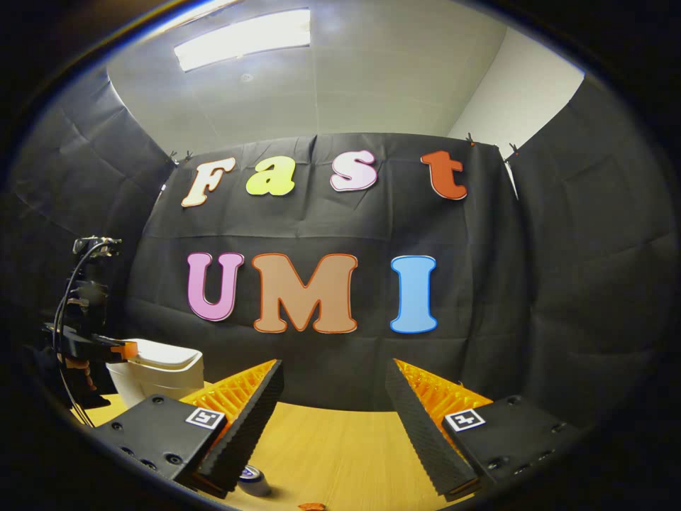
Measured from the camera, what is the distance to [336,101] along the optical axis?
170.5 cm

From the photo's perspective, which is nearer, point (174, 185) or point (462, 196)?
point (462, 196)

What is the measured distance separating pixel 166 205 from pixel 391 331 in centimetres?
131.5

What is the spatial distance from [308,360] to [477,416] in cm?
71.9

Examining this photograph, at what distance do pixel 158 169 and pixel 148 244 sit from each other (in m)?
0.568

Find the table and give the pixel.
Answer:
(333, 455)

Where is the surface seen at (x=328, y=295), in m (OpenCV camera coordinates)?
(-0.036, 0.142, 0.729)

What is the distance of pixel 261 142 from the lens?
3.676ft

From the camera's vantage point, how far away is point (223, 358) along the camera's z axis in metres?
0.700

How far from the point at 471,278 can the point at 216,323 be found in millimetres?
935

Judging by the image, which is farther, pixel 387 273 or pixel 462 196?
pixel 462 196

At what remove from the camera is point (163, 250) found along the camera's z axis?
2.875 feet

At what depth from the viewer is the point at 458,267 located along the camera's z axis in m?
0.730

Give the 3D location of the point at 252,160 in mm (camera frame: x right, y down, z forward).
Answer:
(-441, -567, 1048)

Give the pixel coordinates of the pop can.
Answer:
[253, 480]

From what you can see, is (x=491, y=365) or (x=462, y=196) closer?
(x=491, y=365)

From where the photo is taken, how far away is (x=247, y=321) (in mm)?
738

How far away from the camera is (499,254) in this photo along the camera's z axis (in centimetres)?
73.6

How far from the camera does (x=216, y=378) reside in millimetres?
677
